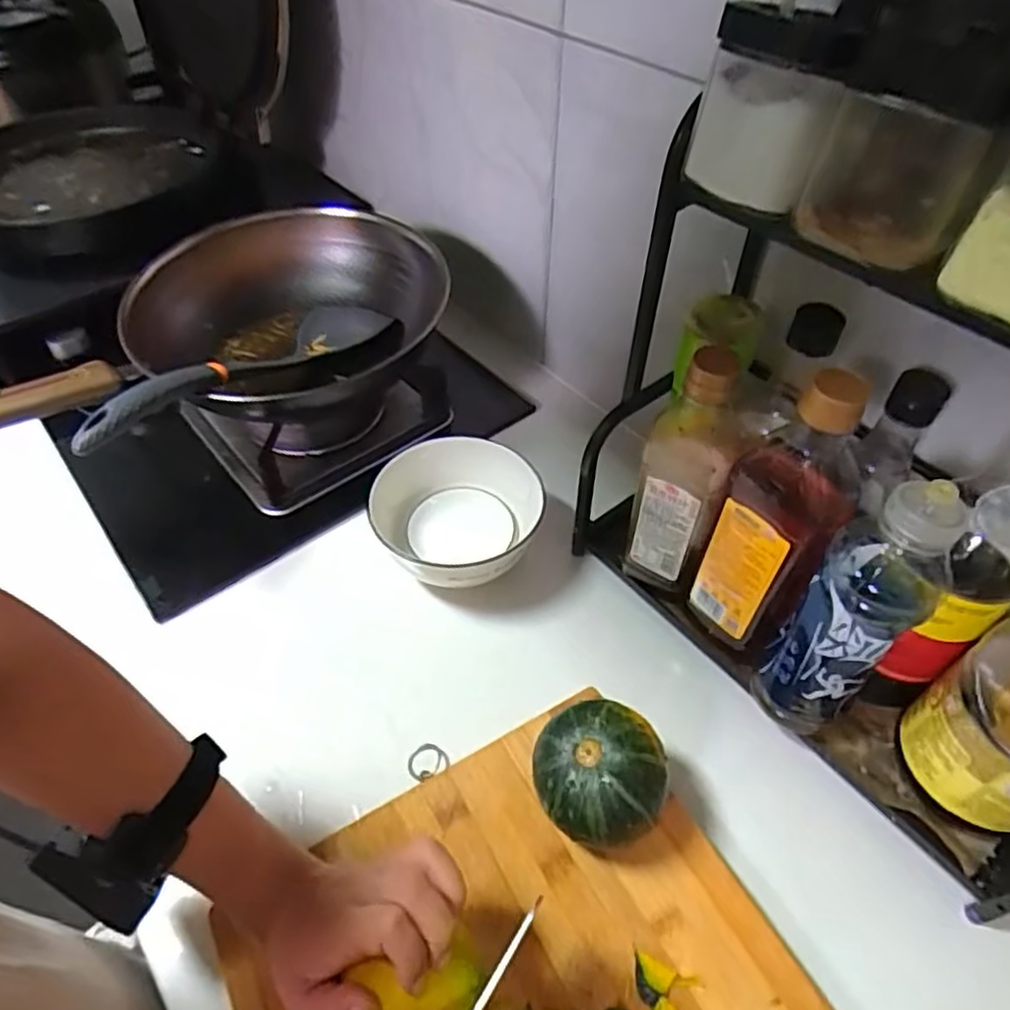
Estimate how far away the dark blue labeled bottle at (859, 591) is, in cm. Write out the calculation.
Edge pixels: (954, 486), (773, 718)
Physical span ≈ 19.5 cm
Span in pixels = √((954 - 773)² + (718 - 486)²) = 294 px
Focal length ≈ 680 px
Depth = focal length · physical span / span in pixels = 680 · 19.5 / 294 = 45.1 cm
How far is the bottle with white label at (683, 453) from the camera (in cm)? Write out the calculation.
Edge pixels: (729, 347), (643, 582)
Physical span ≈ 18.6 cm
Span in pixels = √((729 - 643)² + (582 - 347)²) = 250 px
Depth = focal length · physical span / span in pixels = 680 · 18.6 / 250 = 50.6 cm
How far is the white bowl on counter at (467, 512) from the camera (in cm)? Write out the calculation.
Edge pixels: (366, 510), (545, 510)
Physical span ≈ 16.3 cm
Span in pixels = 545 - 366 = 179 px
Depth = focal length · physical span / span in pixels = 680 · 16.3 / 179 = 61.9 cm
